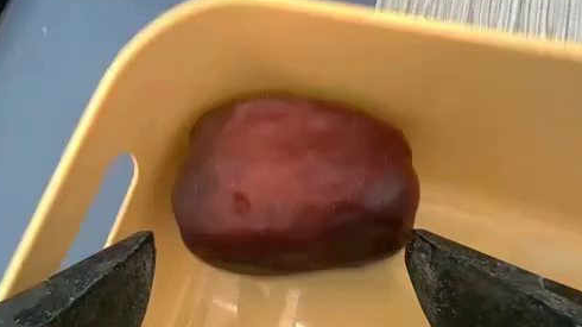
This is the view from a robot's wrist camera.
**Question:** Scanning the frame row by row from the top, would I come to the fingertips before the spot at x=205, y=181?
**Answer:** no

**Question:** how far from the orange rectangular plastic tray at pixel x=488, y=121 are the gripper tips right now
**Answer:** approx. 6.7 cm

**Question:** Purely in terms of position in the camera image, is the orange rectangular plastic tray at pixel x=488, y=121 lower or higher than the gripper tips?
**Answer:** higher

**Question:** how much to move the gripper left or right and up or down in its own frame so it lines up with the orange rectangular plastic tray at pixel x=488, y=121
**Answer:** 5.6 cm to the right and 3.5 cm up

